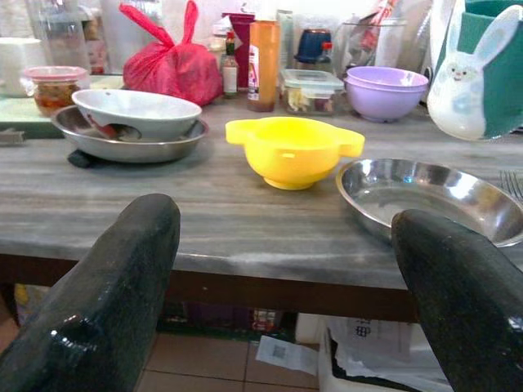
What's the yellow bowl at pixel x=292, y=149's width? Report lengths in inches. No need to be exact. 5 inches
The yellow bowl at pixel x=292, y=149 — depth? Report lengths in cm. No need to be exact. 32 centimetres
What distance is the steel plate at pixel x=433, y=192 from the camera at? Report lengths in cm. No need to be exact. 35 centimetres
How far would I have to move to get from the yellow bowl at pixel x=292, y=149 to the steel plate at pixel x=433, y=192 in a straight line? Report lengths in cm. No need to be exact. 16 centimetres
